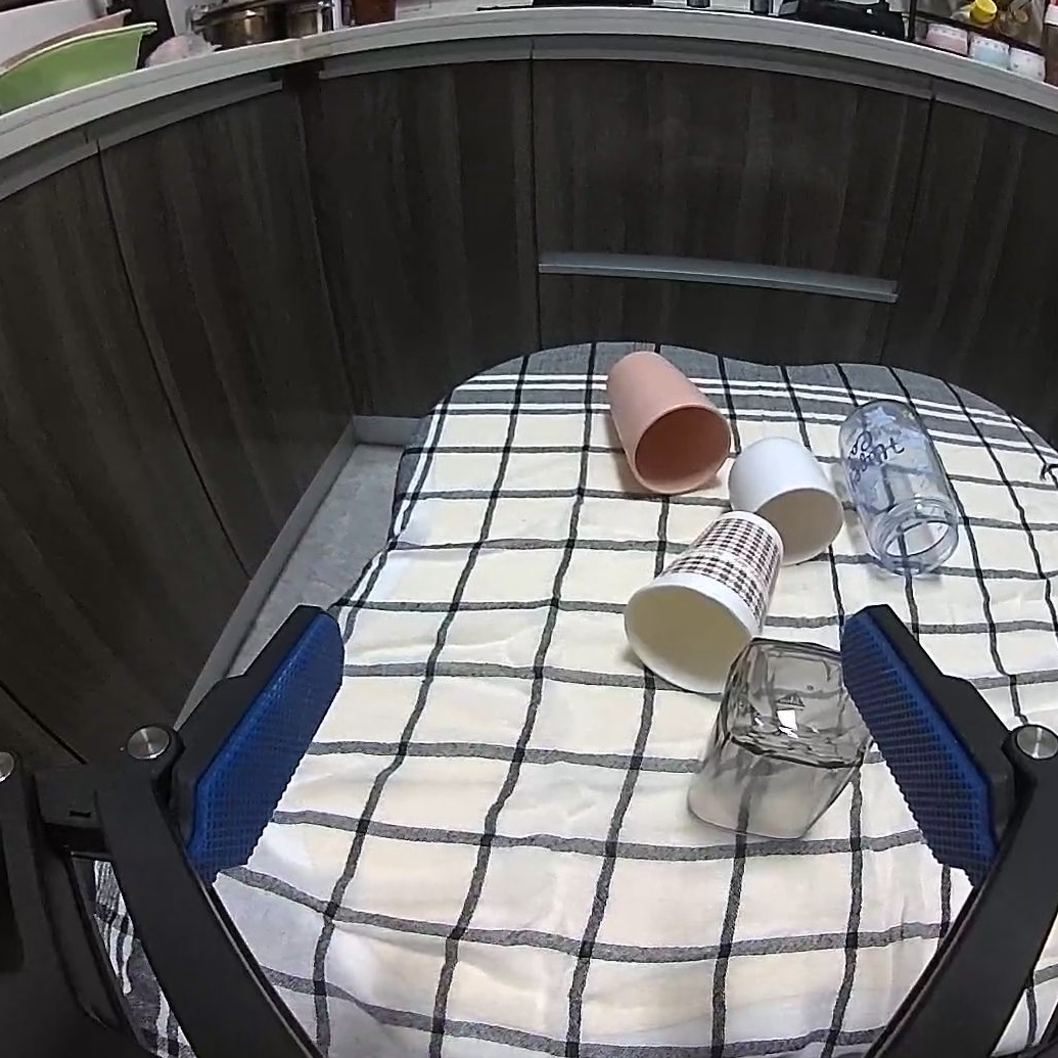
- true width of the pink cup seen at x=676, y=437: 0.065 m
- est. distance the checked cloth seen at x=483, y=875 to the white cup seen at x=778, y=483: 0.270 m
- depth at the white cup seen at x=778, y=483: 0.365 m
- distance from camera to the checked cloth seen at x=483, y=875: 0.231 m
